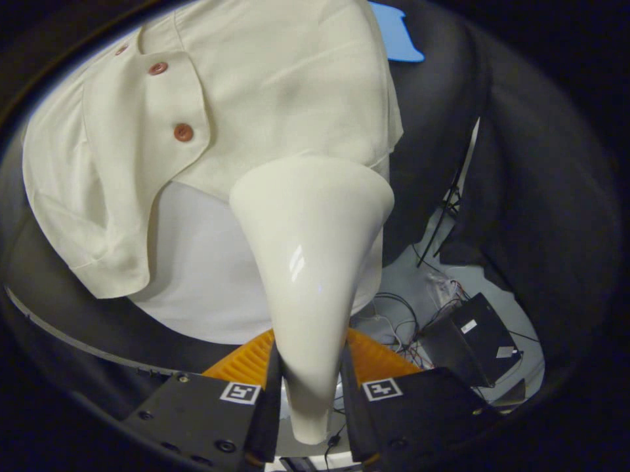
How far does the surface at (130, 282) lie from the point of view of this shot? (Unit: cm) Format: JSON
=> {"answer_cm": 17.1}
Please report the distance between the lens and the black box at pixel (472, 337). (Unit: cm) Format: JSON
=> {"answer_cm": 46.4}
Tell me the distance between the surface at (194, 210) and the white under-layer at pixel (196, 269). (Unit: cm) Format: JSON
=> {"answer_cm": 7.9}
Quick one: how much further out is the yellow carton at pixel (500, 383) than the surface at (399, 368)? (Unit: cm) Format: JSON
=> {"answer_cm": null}
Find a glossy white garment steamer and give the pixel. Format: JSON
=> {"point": [308, 262]}
